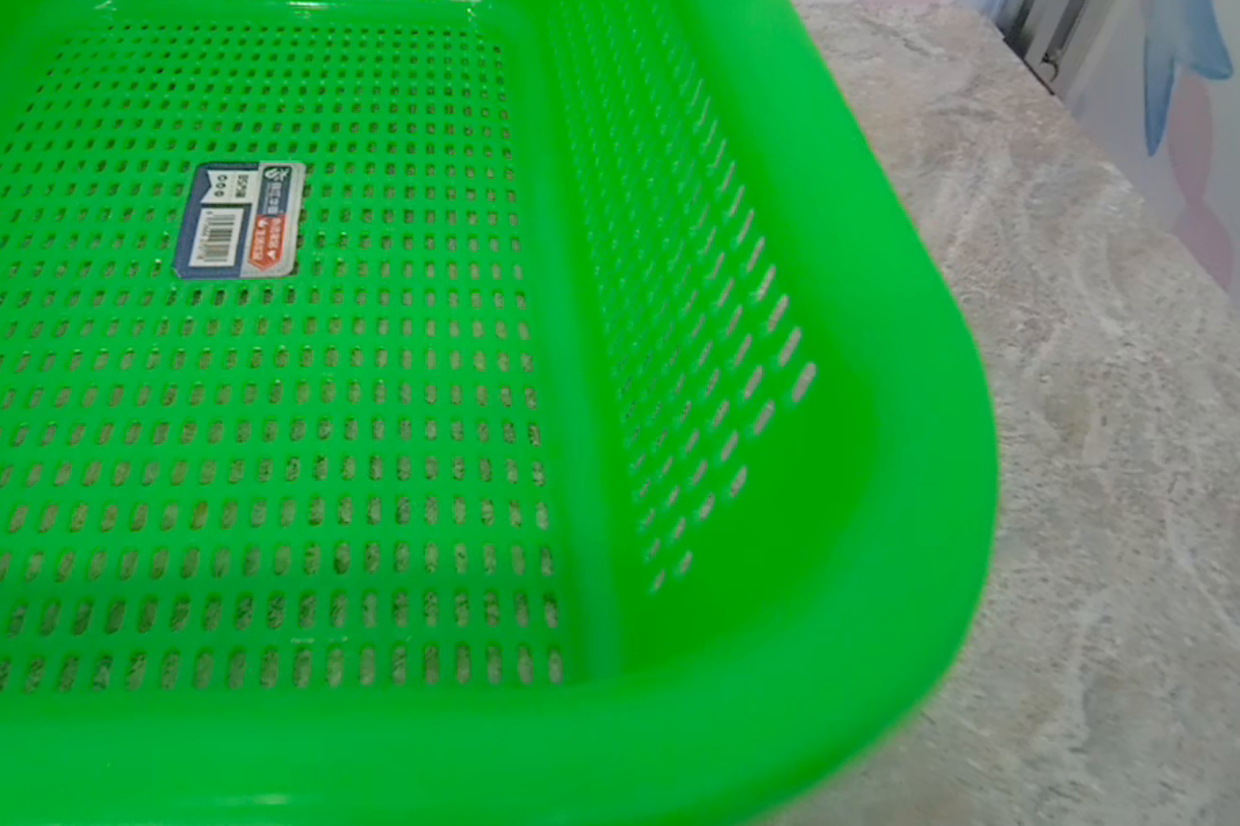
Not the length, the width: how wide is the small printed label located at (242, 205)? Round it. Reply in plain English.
In reality, the small printed label located at (242, 205) is 4 cm wide.
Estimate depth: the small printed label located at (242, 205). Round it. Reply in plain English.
The distance between the lens and the small printed label located at (242, 205) is 30 cm.
